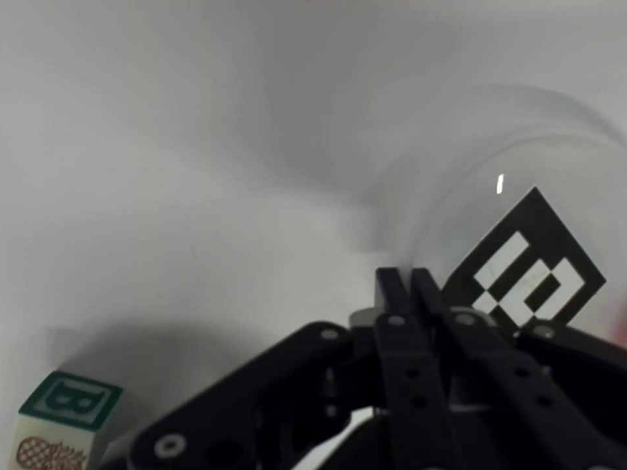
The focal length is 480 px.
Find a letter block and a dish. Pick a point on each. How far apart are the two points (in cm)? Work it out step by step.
Letter block: pixel (61, 418), depth ≈ 18.3 cm
Dish: pixel (623, 177), depth ≈ 18.9 cm
Offset across the image ≈ 23.7 cm
Depth offset = 18.9 - 18.3 = 0.6 cm
Total distance = √(offset across the image² + depth offset²) = √(23.7² + 0.6²) = 23.7 cm
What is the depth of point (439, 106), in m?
0.18
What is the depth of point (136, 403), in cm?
21.3
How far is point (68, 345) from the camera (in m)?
0.20
